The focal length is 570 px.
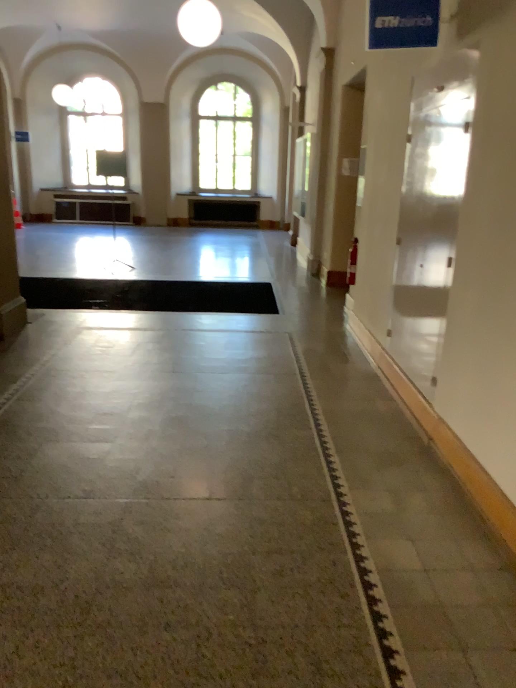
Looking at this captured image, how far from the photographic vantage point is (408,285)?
3.80 metres

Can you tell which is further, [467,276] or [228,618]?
[467,276]

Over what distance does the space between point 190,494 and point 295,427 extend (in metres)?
1.00

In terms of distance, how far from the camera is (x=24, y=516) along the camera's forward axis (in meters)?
2.57

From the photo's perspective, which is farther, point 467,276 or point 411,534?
point 467,276

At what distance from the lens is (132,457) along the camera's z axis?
3139 mm

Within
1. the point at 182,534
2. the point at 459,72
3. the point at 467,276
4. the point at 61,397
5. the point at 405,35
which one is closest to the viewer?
the point at 182,534

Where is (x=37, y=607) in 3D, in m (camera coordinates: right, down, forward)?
(-0.79, 0.98, 2.05)

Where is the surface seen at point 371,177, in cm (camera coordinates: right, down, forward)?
(94, -131, 467)

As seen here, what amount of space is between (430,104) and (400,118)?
71 centimetres

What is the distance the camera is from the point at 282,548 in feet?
7.92

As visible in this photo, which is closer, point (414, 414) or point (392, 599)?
point (392, 599)

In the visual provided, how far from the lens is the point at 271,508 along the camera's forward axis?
2705mm

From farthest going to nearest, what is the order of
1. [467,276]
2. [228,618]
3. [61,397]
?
[61,397], [467,276], [228,618]

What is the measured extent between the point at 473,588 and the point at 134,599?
4.27ft

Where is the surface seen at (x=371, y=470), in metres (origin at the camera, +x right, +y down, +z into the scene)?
(0.61, 0.72, 3.06)

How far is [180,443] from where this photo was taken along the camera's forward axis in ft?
10.9

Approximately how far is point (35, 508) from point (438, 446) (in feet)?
6.95

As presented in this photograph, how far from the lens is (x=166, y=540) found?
2.45m

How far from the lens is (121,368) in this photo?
177 inches

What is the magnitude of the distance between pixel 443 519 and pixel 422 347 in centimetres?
118

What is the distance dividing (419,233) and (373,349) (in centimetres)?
132

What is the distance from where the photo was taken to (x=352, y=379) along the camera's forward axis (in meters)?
4.46
